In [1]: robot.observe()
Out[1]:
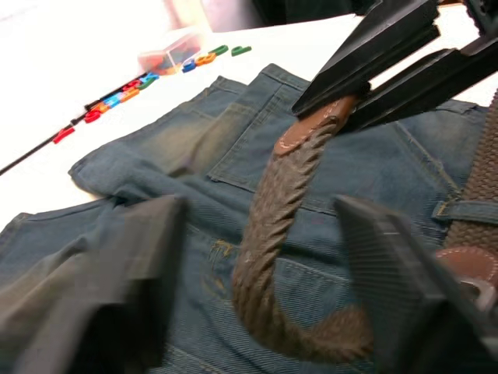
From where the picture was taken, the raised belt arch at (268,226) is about 91 mm away.
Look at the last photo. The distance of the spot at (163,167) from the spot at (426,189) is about 244 mm.
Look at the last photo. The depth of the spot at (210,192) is 262 mm.
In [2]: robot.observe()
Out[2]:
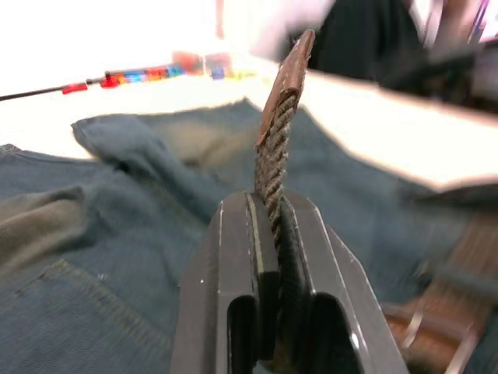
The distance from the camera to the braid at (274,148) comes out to 81 mm.
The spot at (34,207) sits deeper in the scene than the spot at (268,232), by 177 mm.
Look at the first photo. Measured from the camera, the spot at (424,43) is 95 mm away.
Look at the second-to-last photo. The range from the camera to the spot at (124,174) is 334 mm.
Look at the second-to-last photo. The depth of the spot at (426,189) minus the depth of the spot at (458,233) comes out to 36 mm.
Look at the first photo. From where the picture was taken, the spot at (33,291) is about 219 mm away.
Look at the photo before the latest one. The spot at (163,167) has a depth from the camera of 328 mm.
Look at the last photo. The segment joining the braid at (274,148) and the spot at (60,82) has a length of 549 mm.
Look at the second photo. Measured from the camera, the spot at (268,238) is 68 mm away.
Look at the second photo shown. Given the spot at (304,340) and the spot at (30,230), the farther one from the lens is the spot at (30,230).
